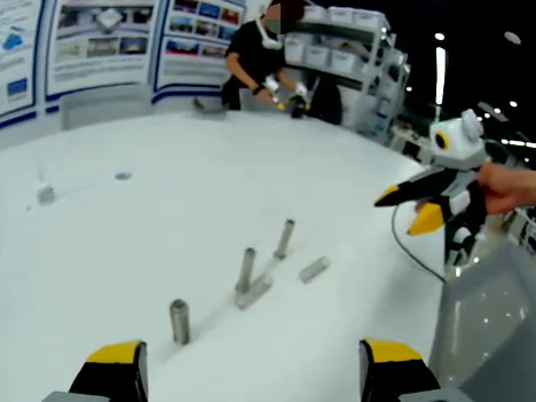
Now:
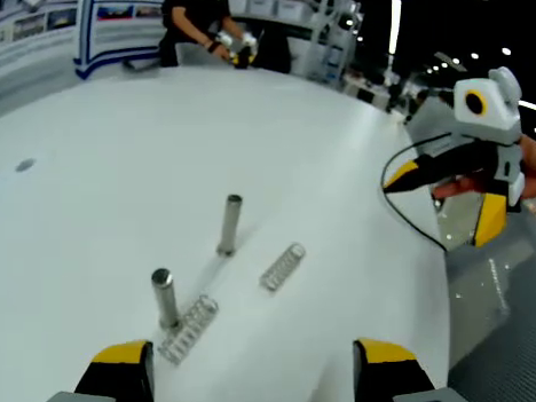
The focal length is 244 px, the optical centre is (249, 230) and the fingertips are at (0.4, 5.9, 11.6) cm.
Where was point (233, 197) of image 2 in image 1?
[288, 221]
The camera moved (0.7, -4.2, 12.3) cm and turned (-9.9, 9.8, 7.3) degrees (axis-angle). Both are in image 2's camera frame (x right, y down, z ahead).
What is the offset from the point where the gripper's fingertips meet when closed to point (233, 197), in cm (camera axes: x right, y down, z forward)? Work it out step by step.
In image 1: (288, 221)
Lens distortion: small
With the camera's turn undone = (288, 221) rotated by (9.9, -9.8, -7.3) degrees = (242, 176)
Shift in y = 176 - 197 = -21 px
Pixels from centre = 176 - 230 = -54 px
Depth = (focal length · move down - pixels from centre · move ahead) / shift = (244 · (-4.2) - (-54) · 12.3) / (-21) = (-1024.8 - (-664.2)) / (-21) = -360.6 / (-21) = 17.2 cm
Right of the camera = (x - centre x) · depth / focal length = (233 - 249) · 17.2 / 244 = -1.1 cm
Down from the camera = (y - centre y) · depth / focal length = (197 - 230) · 17.2 / 244 = -2.3 cm
Offset = (right, down, depth) - fingertips = (-1.1, -2.3, 17.2) - (0.4, 5.9, 11.6) = (-1.5, -8.2, 5.6) cm
If I closed now, would that point be between the fingertips? no
